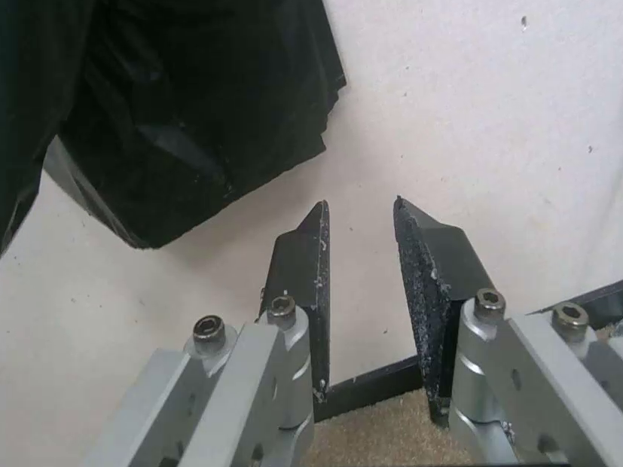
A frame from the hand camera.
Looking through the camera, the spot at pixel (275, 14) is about 269 millimetres away.
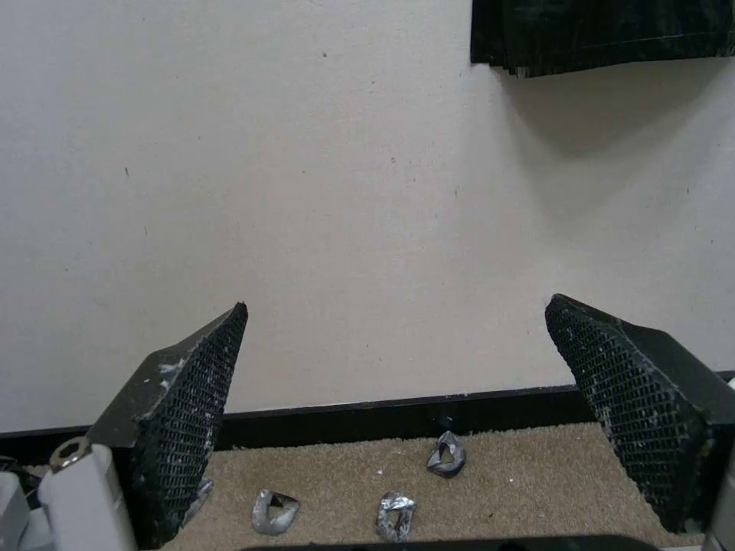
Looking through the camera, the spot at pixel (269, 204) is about 473 millimetres away.
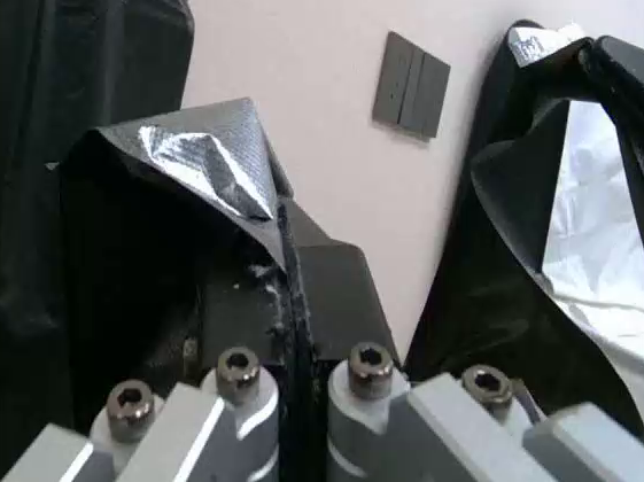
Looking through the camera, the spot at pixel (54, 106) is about 349 millimetres away.
